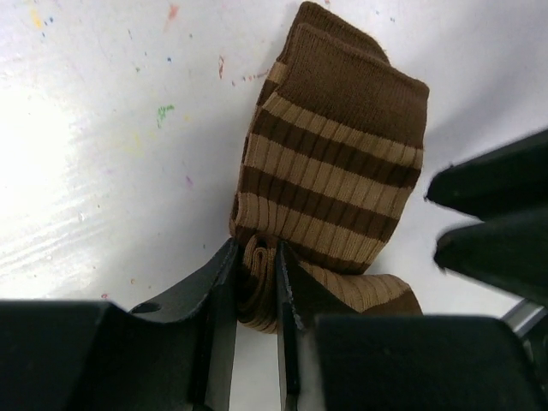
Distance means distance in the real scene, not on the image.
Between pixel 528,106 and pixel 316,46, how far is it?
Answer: about 7 inches
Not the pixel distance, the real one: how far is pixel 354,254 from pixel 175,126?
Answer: about 4 inches
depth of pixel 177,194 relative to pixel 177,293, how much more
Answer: about 2 inches
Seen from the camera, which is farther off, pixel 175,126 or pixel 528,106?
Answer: pixel 528,106
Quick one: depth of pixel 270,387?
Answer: about 7 inches
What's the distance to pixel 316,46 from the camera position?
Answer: about 5 inches
